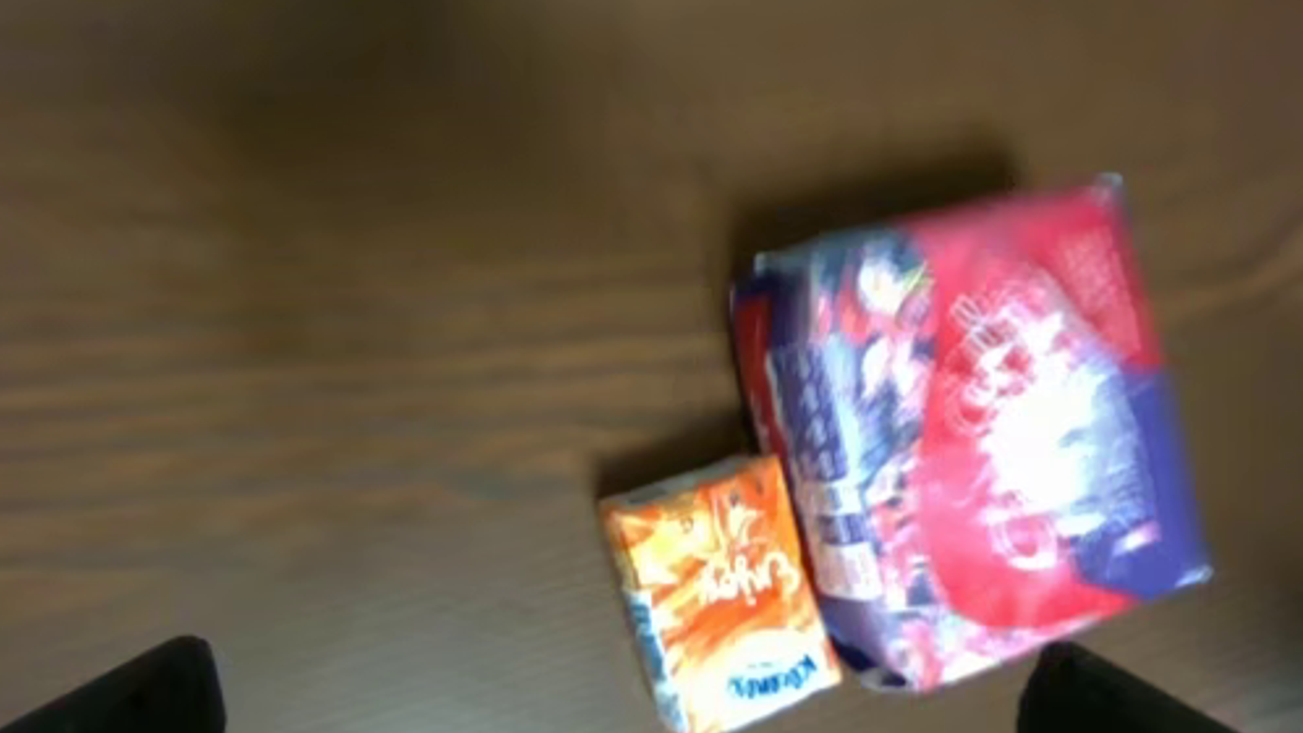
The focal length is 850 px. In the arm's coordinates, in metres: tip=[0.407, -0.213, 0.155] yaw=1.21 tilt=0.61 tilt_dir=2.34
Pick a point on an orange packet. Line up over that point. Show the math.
Orange packet: at (720, 595)
Spot straight below the gripper: (450, 546)
Error right in the picture ~ 0.073 m
Error up in the picture ~ -0.013 m
Picture right, in the arm's axes = (cos(yaw), sin(yaw)) = (cos(1.21), sin(1.21)) = (0.353, 0.936)
Picture up, in the arm's axes = (-sin(yaw), cos(yaw)) = (-0.936, 0.353)
Move = error right * picture right + error up * picture up = 0.073 * (0.353, 0.936) + (-0.013) * (-0.936, 0.353) = (0.038, 0.064) m
Target = tip + move = (0.407, -0.213) + (0.038, 0.064) = (0.445, -0.149) m
Distance to move = sqrt(0.038**2 + 0.064**2) = 0.074 m
Already lined up (within 0.02 m)? 0.074 >= 0.02, so no
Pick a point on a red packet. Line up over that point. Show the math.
Red packet: at (974, 425)
Spot straight below the gripper: (450, 546)
Error right in the picture ~ 0.135 m
Error up in the picture ~ 0.036 m
Picture right, in the arm's axes = (cos(yaw), sin(yaw)) = (cos(1.21), sin(1.21)) = (0.353, 0.936)
Picture up, in the arm's axes = (-sin(yaw), cos(yaw)) = (-0.936, 0.353)
Move = error right * picture right + error up * picture up = 0.135 * (0.353, 0.936) + 0.036 * (-0.936, 0.353) = (0.014, 0.139) m
Target = tip + move = (0.407, -0.213) + (0.014, 0.139) = (0.421, -0.074) m
Distance to move = sqrt(0.014**2 + 0.139**2) = 0.140 m
Already lined up (within 0.02 m)? 0.140 >= 0.02, so no
